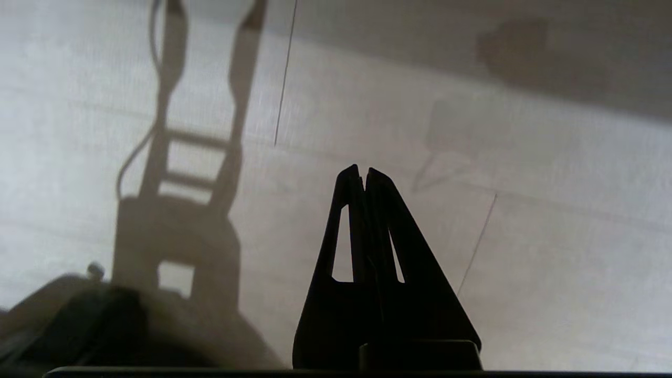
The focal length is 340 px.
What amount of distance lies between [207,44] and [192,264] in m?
0.30

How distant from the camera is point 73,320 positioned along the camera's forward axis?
0.41m

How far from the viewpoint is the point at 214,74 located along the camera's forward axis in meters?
0.39

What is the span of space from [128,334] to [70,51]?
0.37m

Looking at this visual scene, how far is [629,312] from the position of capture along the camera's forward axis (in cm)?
44.7

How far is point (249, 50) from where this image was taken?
380 mm

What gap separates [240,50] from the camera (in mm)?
381

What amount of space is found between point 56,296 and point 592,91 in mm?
780

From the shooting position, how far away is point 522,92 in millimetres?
370

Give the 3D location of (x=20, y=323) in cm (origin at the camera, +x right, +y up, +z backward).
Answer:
(-51.2, -21.4, -53.9)

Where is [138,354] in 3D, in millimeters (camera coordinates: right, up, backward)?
(-294, -240, -491)

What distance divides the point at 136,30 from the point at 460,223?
0.45 metres

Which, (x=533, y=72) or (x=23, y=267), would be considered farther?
(x=23, y=267)

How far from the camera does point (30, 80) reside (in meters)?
0.41

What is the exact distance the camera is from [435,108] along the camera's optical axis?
38.4 cm

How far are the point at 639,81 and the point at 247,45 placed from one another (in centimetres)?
42.5

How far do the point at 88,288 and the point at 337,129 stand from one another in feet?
1.48

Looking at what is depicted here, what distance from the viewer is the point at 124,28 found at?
382mm

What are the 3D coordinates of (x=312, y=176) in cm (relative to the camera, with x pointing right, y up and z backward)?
(-3.2, 1.7, -42.4)
